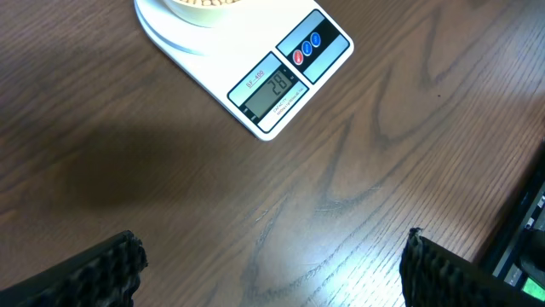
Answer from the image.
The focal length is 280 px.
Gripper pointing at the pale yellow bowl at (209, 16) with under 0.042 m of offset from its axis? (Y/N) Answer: N.
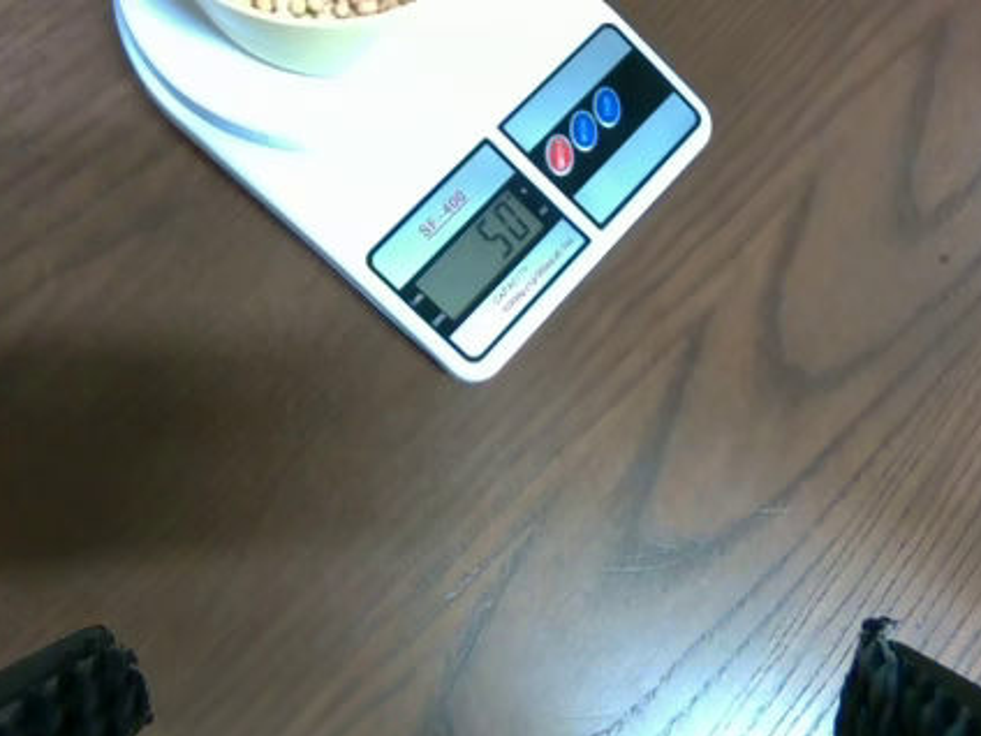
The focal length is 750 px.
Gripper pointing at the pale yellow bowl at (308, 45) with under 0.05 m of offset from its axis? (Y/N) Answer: N.
